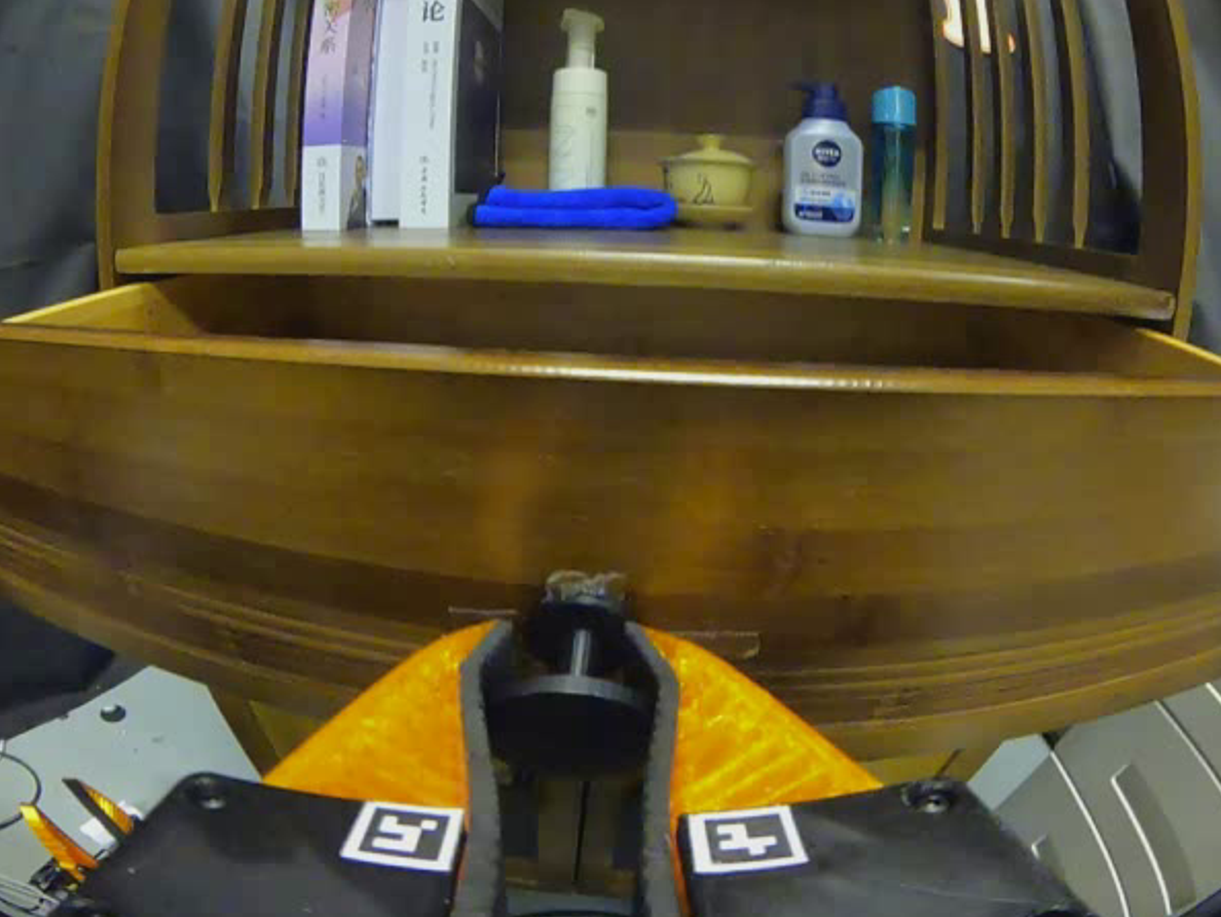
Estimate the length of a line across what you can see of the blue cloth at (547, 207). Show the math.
Actual span ≈ 13.3 cm
Edge pixels: (475, 206), (675, 209)
Apparent span = √((675 - 475)² + (209 - 206)²) = 200 px
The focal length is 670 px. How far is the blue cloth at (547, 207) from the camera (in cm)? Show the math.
Depth = focal length × actual span / apparent span = 670 × 13.3 / 200 = 44.6 cm
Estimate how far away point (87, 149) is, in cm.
67.6
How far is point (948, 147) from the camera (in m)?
0.503
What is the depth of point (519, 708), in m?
0.109
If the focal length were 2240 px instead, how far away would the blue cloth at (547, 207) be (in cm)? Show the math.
Depth = focal length × actual span / apparent span = 2240 × 13.3 / 200 = 149.0 cm
